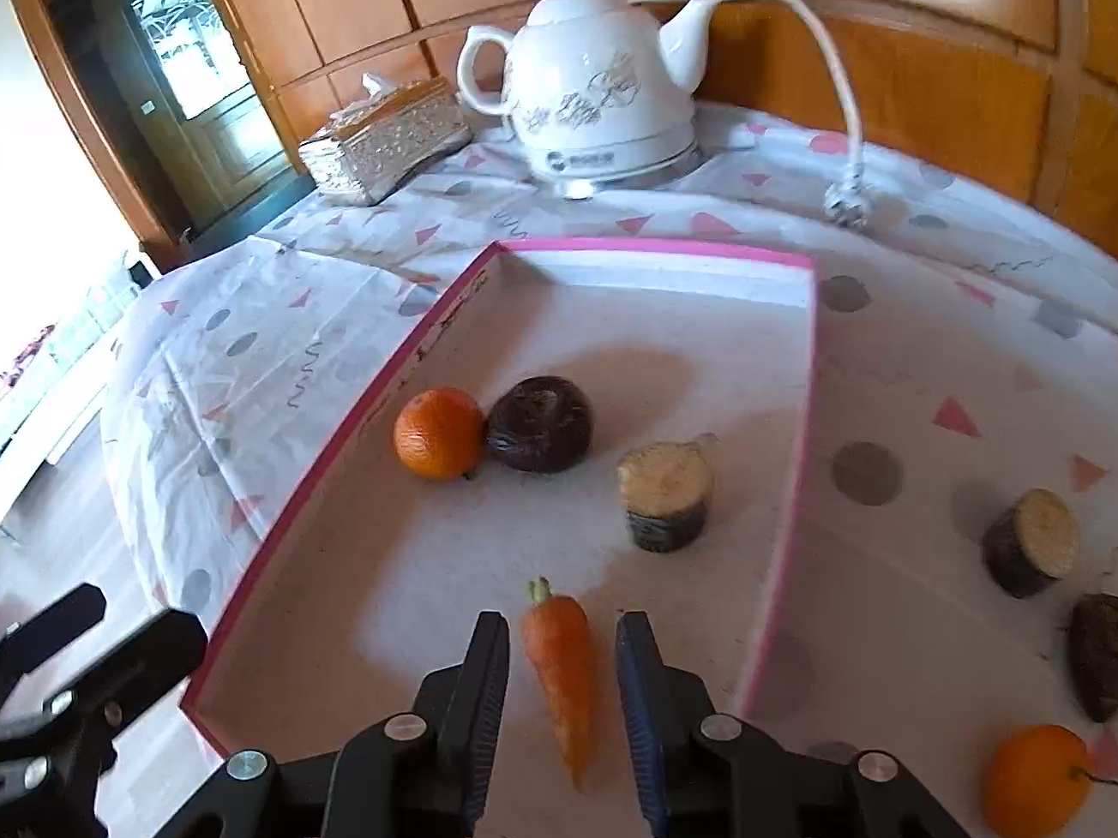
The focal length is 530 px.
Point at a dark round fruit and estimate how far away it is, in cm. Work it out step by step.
Pixel: (541, 420)
Opposite edges: (487, 418), (592, 428)
Size in pixels = sqrt((592 - 487)^2 + (428 - 418)^2) = 105 px
True size: about 4.2 cm
Depth = focal length * true size / size in pixels = 530 * 4.2 / 105 = 21.2 cm
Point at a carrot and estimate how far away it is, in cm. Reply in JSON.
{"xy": [555, 632], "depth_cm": 15.7}
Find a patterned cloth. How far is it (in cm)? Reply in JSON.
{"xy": [994, 358], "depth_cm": 20.1}
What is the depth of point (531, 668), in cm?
17.0
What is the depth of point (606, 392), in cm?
23.4
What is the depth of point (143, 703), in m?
0.09
